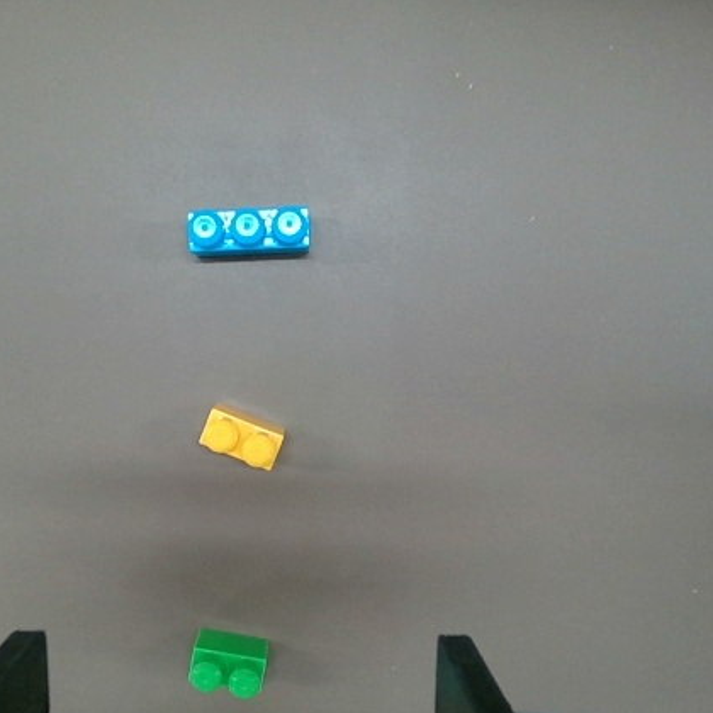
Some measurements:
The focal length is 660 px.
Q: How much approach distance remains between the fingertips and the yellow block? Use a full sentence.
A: The approach depth from the fingertips to the yellow block is about 0.361 m.
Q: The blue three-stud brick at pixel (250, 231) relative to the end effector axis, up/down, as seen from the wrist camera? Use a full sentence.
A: The up/down offset of the blue three-stud brick at pixel (250, 231) from the tool axis, in the gripper's own frame, is 0.159 m up.
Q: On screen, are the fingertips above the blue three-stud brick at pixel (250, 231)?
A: No.
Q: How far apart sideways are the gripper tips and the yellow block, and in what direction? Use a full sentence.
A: The side-to-side move that centers the gripper on the yellow block is 0.026 m left.
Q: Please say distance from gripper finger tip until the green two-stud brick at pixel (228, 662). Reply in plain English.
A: Distance from the fingertips to the green two-stud brick at pixel (228, 662): 0.416 m.
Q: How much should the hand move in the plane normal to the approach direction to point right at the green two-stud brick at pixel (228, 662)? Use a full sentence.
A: To line the gripper up with the green two-stud brick at pixel (228, 662) in its own frame, it should move 0.039 m left and 0.191 m down.
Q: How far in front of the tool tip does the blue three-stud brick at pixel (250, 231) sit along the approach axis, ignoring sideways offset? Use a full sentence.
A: The along-axis distance from the fingertips to the blue three-stud brick at pixel (250, 231) works out to 0.350 m.
